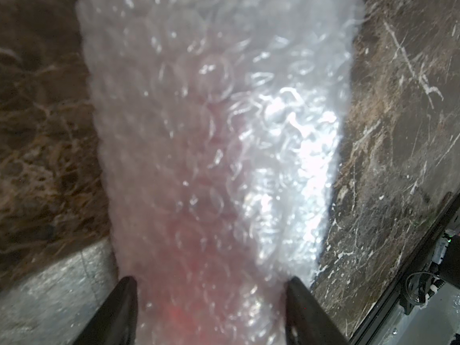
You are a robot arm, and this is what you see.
You point straight at the bubble wrap sheet near (218,5) after moving 0.002 m right and 0.086 m up.
Along the camera's viewing axis, the bubble wrap sheet near (218,5) is 0.065 m out.
